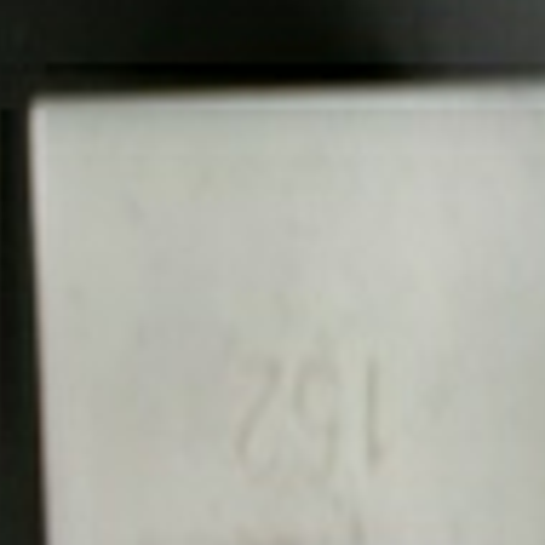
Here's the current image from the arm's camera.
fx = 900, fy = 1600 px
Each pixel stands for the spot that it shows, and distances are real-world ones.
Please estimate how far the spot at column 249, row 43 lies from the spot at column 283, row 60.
About 4 millimeters
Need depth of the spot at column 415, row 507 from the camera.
About 63 millimeters
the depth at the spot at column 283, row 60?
About 90 millimeters
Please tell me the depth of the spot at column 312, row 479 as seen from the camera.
About 62 millimeters
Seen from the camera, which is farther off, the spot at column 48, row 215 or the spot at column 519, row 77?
The spot at column 519, row 77
